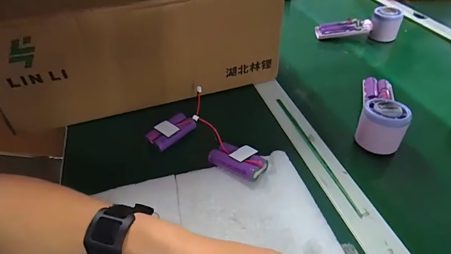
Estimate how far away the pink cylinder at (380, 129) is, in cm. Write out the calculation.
Edge pixels: (391, 99), (375, 153)
True size: about 7.4 cm
Size in pixels = sqrt((391 - 375)^2 + (153 - 99)^2) = 56 px
Focal length: about 310 px
Distance from the camera = focal length * true size / size in pixels = 310 * 7.4 / 56 = 41.0 cm
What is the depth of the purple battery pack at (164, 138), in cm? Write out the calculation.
Edge pixels: (154, 144), (190, 117)
True size: about 6.3 cm
Size in pixels = sqrt((190 - 154)^2 + (144 - 117)^2) = 45 px
Distance from the camera = focal length * true size / size in pixels = 310 * 6.3 / 45 = 43.4 cm
